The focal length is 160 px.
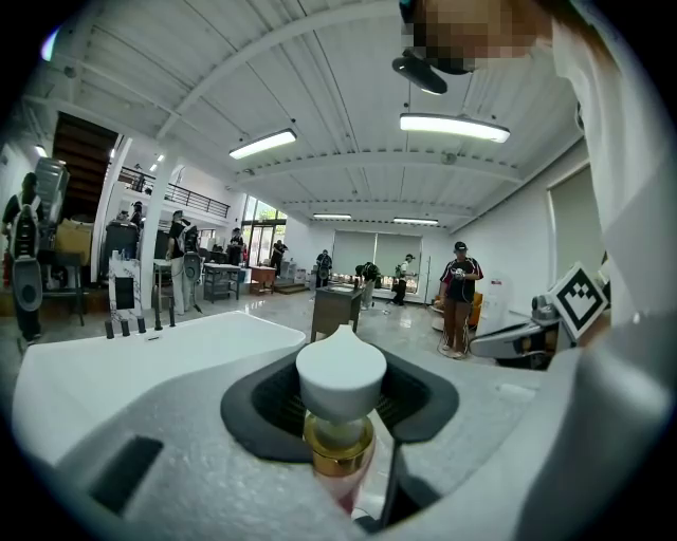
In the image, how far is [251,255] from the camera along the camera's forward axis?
560.6 centimetres

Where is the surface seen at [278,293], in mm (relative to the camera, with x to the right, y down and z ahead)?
(-1899, 839, 4802)

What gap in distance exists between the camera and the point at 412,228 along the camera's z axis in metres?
5.307

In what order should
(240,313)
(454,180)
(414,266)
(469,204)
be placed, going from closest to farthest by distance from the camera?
(240,313) < (454,180) < (469,204) < (414,266)

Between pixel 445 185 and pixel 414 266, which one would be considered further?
pixel 414 266

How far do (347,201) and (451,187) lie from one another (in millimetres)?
2651

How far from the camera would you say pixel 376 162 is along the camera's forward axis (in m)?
2.163

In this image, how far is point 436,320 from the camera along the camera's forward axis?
303.7cm

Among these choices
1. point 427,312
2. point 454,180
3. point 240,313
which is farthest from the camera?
point 427,312

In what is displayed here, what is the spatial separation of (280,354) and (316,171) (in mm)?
3277

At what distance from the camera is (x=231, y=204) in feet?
16.971

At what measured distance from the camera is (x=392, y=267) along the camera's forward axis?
5533mm

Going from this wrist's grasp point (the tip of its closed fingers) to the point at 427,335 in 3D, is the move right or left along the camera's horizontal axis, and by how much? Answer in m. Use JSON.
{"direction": "right", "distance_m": 1.633}

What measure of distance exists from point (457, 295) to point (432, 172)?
2.154 metres

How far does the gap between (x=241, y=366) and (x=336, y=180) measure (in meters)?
3.544

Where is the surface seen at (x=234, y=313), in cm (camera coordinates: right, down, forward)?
(-91.5, 40.9, 122.0)

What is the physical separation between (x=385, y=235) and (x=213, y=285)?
5303 mm

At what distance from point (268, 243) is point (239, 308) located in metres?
3.209

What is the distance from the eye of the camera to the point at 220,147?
205.7 centimetres

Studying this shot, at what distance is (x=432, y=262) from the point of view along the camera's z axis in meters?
5.179

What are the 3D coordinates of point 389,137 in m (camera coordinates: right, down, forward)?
(0.707, -1.806, 1.823)

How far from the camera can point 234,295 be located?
3.719 m

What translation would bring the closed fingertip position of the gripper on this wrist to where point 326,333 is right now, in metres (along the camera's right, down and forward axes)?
(-0.172, 0.801, 1.834)

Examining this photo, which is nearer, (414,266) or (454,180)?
(454,180)

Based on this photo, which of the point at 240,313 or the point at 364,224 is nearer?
the point at 240,313

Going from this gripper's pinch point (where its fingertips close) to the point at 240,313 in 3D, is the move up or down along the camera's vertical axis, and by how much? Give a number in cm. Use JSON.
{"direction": "down", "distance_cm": 36.1}

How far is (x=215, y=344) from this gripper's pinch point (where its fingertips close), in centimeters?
109.3
